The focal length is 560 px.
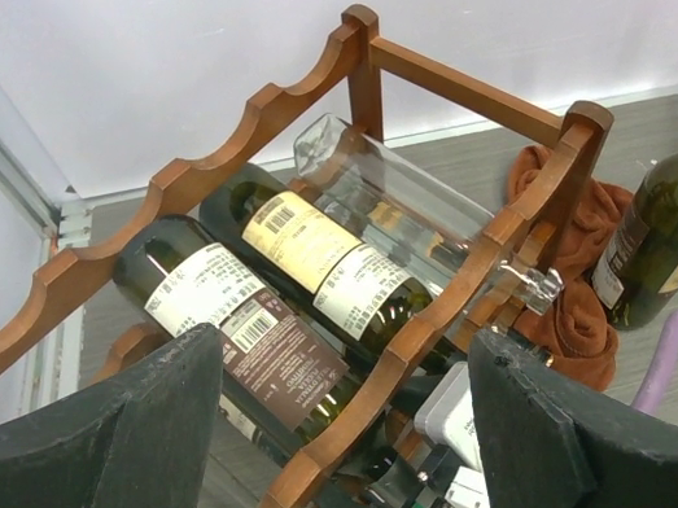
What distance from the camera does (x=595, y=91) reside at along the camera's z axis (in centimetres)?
75.9

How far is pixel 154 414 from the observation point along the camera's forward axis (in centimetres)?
10.1

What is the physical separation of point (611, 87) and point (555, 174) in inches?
18.63

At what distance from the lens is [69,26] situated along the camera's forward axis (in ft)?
1.874

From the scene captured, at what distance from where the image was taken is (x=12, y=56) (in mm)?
585

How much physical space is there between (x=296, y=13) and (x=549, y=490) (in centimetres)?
59.8

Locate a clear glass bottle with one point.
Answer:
(386,191)

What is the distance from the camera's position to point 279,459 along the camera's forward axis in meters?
0.413

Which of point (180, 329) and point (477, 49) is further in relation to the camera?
point (477, 49)

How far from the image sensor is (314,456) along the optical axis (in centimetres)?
27.6

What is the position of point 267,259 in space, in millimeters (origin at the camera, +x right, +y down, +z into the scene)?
(-55, 5, 440)

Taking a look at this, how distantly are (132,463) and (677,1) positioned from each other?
0.802 metres

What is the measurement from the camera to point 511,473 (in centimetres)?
10.5

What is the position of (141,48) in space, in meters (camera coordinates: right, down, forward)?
(-0.209, -0.218, 0.604)

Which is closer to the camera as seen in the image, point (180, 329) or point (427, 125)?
point (180, 329)

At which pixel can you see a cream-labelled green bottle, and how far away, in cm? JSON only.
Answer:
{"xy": [322, 254], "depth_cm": 42.3}

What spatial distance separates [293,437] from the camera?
0.365 meters

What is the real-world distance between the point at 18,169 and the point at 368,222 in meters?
0.463
